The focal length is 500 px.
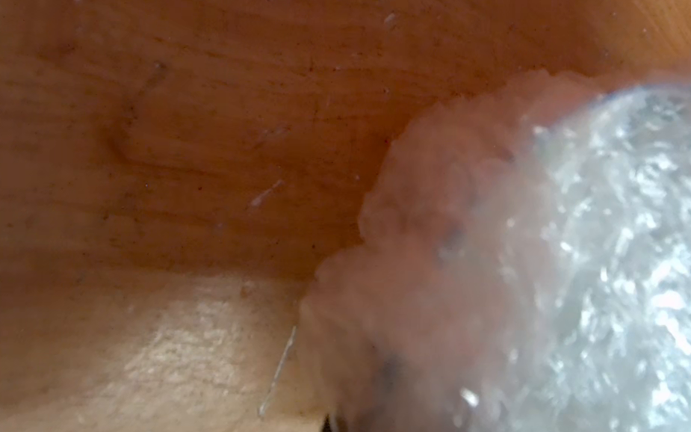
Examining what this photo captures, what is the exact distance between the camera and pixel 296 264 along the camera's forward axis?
129 millimetres

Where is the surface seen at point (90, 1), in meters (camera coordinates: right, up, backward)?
(-0.048, 0.038, -0.093)

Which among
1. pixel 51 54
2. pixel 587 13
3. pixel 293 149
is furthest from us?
pixel 587 13

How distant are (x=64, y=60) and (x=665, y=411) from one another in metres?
0.137

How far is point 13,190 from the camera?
0.099 metres

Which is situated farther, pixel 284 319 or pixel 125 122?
pixel 284 319

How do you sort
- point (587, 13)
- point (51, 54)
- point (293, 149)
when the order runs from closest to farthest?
point (51, 54) < point (293, 149) < point (587, 13)

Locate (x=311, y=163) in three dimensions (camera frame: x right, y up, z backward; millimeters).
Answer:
(-8, 13, -122)

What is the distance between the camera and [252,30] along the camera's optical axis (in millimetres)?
106

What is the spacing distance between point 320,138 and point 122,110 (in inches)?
1.69

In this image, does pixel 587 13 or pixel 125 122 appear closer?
pixel 125 122

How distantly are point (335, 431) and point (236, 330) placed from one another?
0.049 meters

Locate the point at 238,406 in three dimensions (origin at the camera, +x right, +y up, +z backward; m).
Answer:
(-0.025, -0.042, -0.134)

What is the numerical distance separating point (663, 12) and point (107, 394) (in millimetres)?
193

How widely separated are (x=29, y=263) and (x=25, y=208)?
10mm

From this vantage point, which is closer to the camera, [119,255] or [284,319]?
[119,255]

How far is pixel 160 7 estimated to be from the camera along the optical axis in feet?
0.322

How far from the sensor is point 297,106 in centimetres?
11.6

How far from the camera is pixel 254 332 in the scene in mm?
130

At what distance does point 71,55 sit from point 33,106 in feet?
0.036

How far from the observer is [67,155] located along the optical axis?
0.101 meters

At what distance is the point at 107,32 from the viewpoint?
9.6 centimetres

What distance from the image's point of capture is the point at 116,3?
9.5 centimetres
